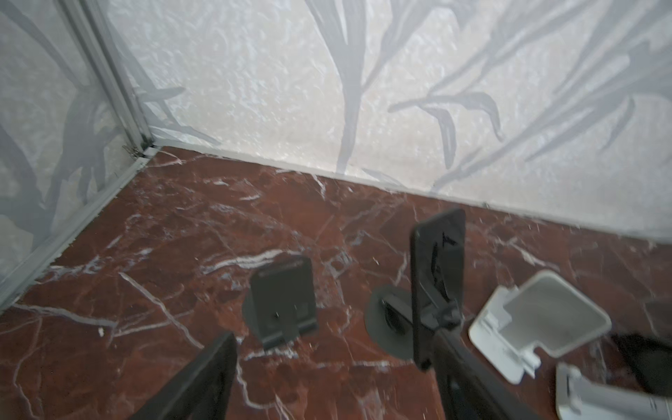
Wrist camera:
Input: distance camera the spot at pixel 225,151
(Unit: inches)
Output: 18 in
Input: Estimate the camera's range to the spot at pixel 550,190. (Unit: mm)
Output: 483 mm
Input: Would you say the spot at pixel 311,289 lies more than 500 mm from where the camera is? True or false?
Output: false
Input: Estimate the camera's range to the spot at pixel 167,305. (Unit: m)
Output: 0.27 m
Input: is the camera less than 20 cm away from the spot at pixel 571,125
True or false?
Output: false
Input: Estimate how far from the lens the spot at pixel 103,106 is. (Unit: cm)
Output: 38 cm
